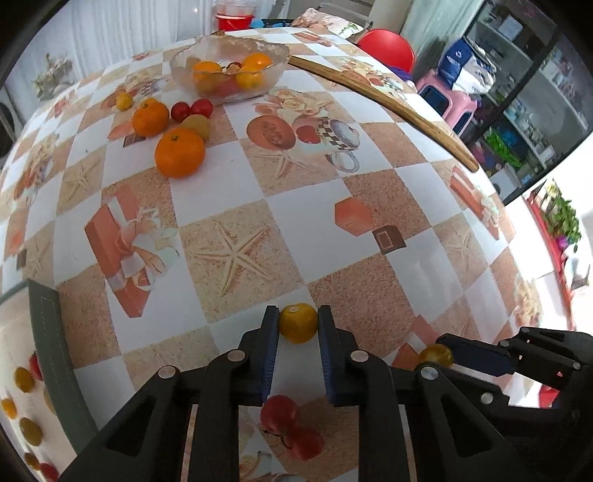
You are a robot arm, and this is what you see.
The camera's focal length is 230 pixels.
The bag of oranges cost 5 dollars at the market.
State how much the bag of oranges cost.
The bag of oranges cost 5 dollars.
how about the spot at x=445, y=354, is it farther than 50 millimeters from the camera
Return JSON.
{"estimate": true}
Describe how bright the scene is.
The scene is brightly lit, with the tabletop clearly visible.
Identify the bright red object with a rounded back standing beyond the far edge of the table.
It looks like a red chair.
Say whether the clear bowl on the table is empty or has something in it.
The clear bowl has fruit in it.
